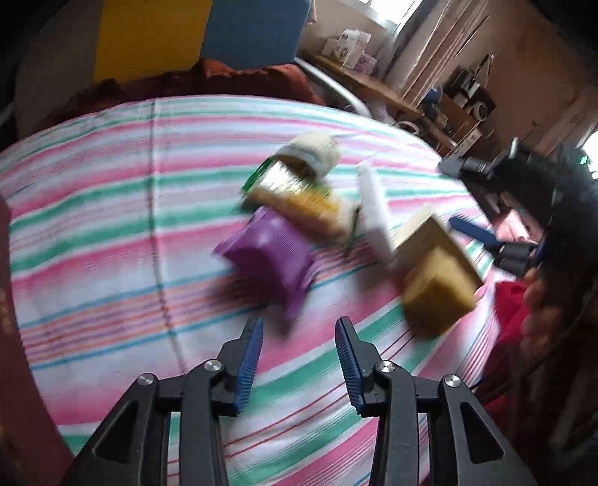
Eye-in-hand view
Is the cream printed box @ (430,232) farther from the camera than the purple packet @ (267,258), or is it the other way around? the cream printed box
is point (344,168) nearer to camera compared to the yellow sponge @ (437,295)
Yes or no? no
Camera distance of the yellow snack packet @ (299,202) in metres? 0.197 m
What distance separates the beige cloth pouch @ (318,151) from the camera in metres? 0.215 m
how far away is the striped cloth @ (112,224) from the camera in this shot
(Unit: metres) 0.133 m
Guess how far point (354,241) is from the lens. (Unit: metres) 0.218 m
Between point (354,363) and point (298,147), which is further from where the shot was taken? point (298,147)
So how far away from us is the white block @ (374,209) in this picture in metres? 0.202 m
